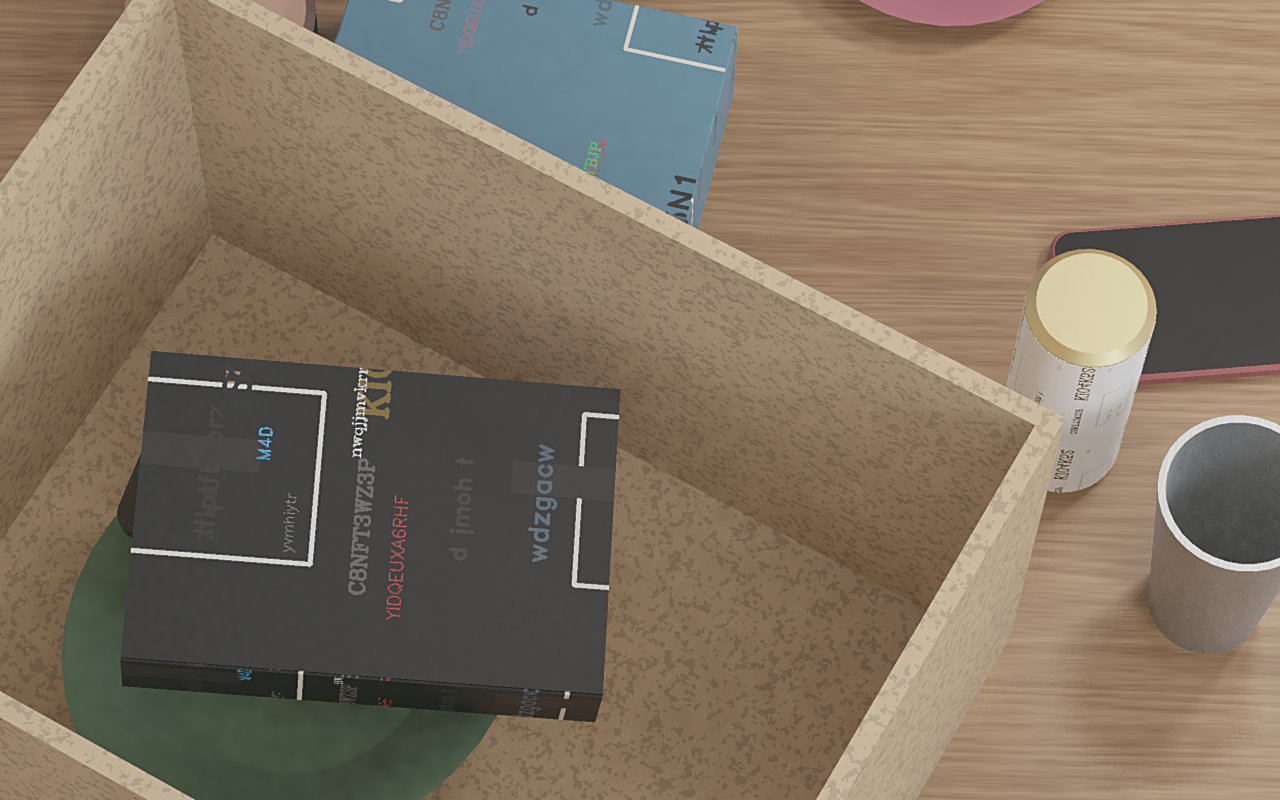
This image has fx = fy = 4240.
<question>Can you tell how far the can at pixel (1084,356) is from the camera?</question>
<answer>about 5.6ft</answer>
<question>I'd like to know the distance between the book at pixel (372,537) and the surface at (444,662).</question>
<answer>about 0.2ft</answer>
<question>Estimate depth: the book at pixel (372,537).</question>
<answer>about 5.4ft</answer>
